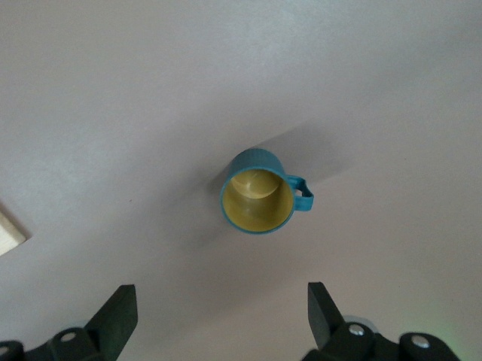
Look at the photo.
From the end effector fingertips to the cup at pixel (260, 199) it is 10.2 inches.
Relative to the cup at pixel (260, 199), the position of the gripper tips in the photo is lower.
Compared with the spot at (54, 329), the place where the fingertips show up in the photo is higher.
